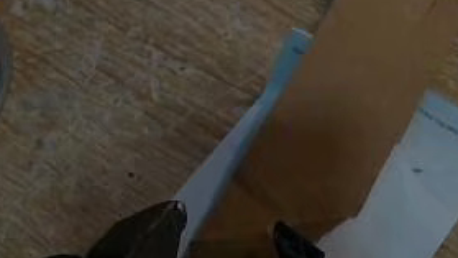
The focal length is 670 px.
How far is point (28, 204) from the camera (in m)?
0.14
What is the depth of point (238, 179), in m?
0.13
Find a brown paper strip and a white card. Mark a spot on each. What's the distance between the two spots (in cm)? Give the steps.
Brown paper strip: at (352, 84), depth ~ 13.9 cm
White card: at (425, 175), depth ~ 13.4 cm
Gap across the image ~ 2.4 cm
Depth gap = 13.9 - 13.4 = 0.5 cm
Straight-line distance = sqrt(gap across the image**2 + depth gap**2) = sqrt(2.4**2 + 0.5**2) = 2.5 cm
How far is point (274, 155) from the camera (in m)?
0.13
